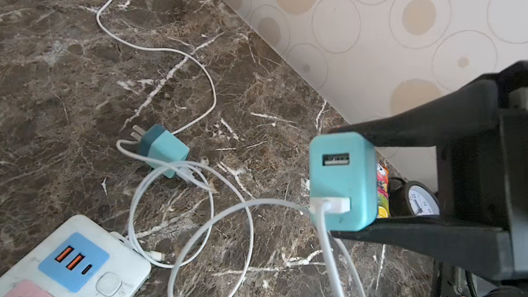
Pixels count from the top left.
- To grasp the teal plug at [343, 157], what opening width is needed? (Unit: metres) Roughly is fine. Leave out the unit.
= 0.03
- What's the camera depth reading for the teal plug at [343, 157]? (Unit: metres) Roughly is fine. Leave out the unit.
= 0.13
